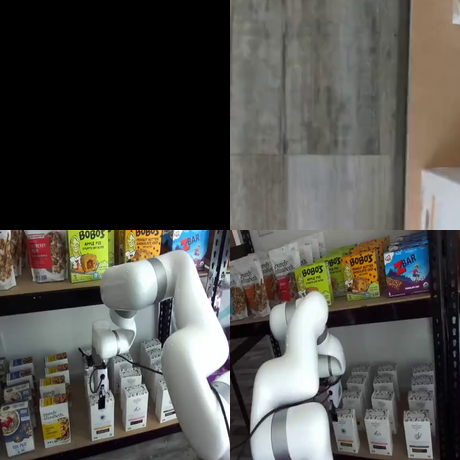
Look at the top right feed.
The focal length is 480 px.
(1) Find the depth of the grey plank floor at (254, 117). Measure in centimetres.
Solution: 43.8 centimetres
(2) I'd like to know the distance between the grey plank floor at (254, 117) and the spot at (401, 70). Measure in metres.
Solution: 0.139 metres
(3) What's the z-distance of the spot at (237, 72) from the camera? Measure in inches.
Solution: 17.4 inches
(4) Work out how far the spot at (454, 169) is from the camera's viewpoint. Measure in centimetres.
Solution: 34.0 centimetres
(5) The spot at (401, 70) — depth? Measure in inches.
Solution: 17.3 inches
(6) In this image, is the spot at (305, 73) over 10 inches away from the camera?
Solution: yes
